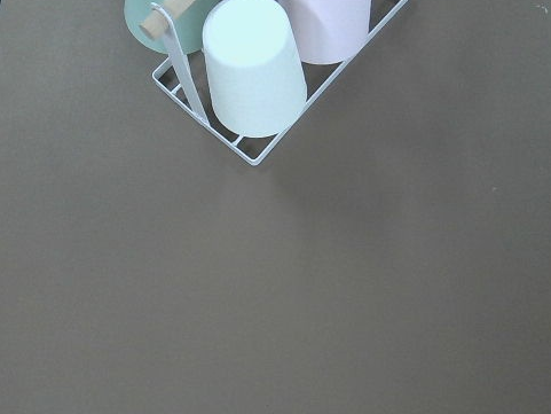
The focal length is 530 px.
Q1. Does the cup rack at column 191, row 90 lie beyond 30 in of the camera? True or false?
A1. False

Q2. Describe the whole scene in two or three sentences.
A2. A white wire rack with a wooden handle sits at the top of the view, holding upside-down cups in pale pastel colours. The rest of the view is a plain, dark grey-brown surface. The rack and some of the cups are cut off by the top edge of the photo.

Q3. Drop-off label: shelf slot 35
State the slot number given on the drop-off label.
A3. The drop-off label gives slot 35.

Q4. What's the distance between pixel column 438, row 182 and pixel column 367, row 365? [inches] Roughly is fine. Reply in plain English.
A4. Pixel column 438, row 182 and pixel column 367, row 365 are 7 in apart.

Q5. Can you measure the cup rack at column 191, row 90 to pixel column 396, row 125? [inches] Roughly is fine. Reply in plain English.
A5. The distance of the cup rack at column 191, row 90 from pixel column 396, row 125 is about 8 in.

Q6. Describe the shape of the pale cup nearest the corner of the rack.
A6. It is a rounded, slightly tapered cylinder.

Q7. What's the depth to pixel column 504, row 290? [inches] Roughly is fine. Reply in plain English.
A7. Measured from the camera, pixel column 504, row 290 is 18 in away.

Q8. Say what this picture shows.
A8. The picture shows pastel cups in a white wire rack with a wooden handle, on a plain grey-brown surface.

